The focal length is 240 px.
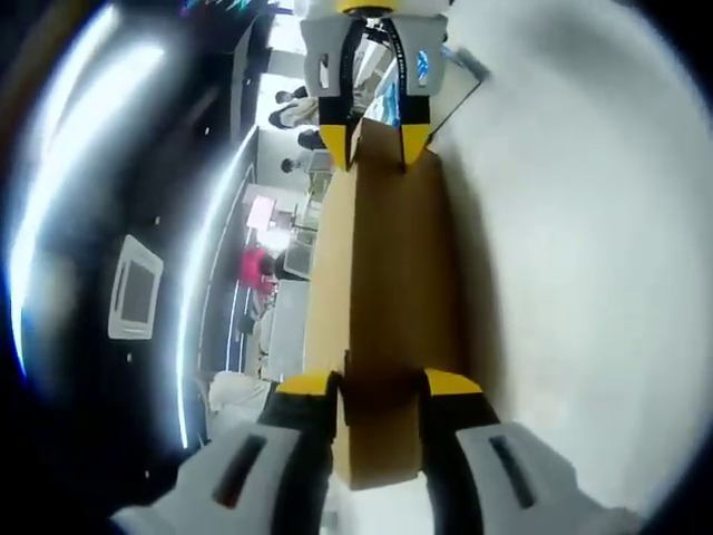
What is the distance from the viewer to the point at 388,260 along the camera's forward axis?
0.481 ft

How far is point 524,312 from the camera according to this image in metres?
0.12

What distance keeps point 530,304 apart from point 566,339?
0.03 meters

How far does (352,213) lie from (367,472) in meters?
0.16

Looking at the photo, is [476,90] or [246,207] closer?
[476,90]

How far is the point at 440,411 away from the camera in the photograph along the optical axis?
0.08 metres

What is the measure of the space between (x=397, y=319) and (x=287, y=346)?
102.8 centimetres

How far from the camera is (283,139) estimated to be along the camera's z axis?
4565 millimetres

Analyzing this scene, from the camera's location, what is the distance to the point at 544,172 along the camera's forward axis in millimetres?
120

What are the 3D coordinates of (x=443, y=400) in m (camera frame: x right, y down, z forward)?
(0.030, 0.053, 0.084)

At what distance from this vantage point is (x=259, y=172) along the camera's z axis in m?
5.36

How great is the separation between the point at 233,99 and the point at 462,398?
16.268 feet

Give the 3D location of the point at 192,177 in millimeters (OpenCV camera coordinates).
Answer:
(-2777, -1447, 2690)

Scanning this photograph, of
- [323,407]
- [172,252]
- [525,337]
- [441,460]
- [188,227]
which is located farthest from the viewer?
[188,227]

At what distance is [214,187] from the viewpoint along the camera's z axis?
343.0cm

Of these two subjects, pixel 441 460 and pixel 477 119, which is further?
pixel 477 119

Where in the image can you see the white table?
[579, 279]

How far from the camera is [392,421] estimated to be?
11.0 centimetres

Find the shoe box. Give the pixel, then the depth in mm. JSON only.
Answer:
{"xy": [384, 312], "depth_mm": 134}
